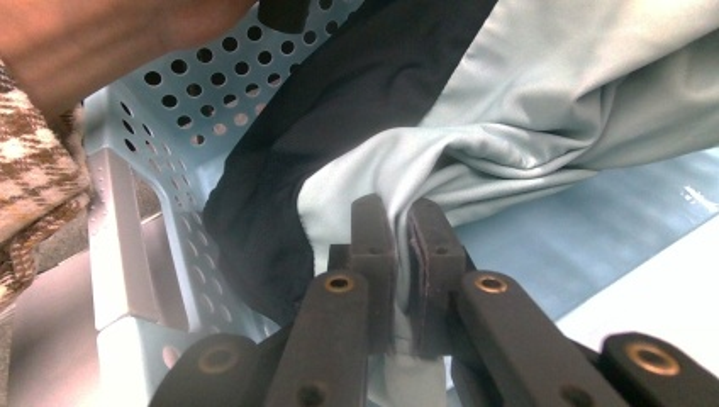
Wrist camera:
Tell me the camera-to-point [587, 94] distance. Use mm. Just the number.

103

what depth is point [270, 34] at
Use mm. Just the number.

211

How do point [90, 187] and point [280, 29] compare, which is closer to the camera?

point [90, 187]

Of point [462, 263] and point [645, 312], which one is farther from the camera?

point [645, 312]

